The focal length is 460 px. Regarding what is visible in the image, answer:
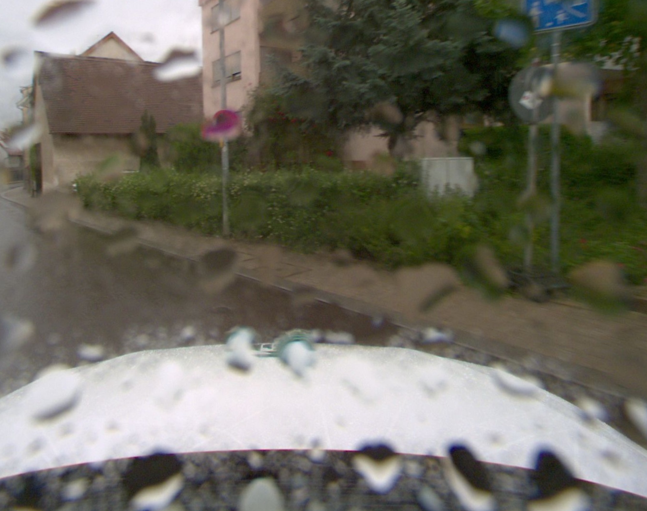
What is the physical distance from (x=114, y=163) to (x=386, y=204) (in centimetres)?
2464

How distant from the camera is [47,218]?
88.9 feet

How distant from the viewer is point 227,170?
60.6ft

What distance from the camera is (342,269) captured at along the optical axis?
719 centimetres

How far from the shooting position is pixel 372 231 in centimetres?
698

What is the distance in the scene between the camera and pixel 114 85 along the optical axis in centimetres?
2817

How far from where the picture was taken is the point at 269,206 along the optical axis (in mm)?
8816

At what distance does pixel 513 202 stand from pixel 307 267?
3.42 metres

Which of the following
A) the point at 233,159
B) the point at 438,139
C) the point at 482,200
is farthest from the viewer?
the point at 233,159

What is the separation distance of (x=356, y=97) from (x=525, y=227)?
4.10 m

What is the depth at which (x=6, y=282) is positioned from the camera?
6.51 meters

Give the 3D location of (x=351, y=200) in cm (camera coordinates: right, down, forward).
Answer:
(44, -91, 773)

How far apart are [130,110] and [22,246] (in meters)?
20.5

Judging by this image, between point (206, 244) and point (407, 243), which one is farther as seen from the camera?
point (206, 244)

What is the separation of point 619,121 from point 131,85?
1062 inches

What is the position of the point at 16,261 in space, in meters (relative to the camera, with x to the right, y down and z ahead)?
(-5.75, 0.16, 8.22)

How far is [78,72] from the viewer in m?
27.1

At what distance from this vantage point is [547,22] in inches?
199

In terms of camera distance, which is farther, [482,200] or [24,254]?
[24,254]

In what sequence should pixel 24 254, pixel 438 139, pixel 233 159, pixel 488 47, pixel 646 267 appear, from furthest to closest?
pixel 233 159
pixel 438 139
pixel 24 254
pixel 488 47
pixel 646 267

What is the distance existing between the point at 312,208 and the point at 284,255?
0.94 metres

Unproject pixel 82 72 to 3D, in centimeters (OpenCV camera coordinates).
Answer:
(-1567, -1152, 2690)
